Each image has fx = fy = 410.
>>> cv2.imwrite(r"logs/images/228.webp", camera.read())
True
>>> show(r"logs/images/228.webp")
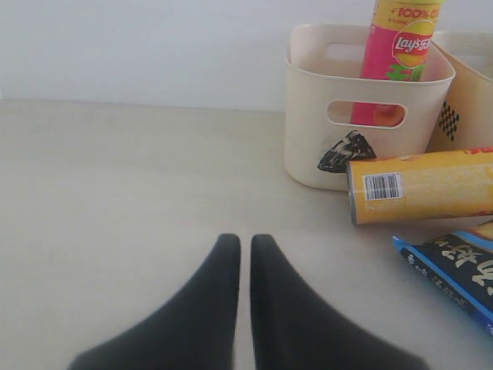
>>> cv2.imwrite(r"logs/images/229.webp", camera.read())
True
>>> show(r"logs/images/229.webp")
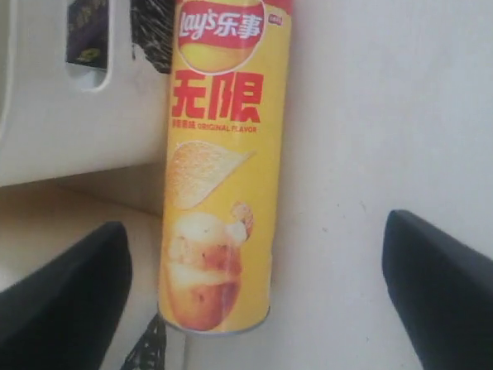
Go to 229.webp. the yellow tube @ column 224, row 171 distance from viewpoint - 0.194 m
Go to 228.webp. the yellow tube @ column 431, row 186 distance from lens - 0.353 m
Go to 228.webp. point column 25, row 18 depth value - 0.628 m
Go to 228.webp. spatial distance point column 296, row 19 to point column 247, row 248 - 0.570 m
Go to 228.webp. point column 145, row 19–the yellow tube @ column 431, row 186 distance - 0.481 m
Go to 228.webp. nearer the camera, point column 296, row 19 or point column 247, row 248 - point column 247, row 248
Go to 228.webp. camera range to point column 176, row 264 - 0.382 m
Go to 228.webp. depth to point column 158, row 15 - 0.611 m
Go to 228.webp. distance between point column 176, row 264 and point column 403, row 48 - 0.316 m
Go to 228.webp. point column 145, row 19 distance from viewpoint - 0.617 m
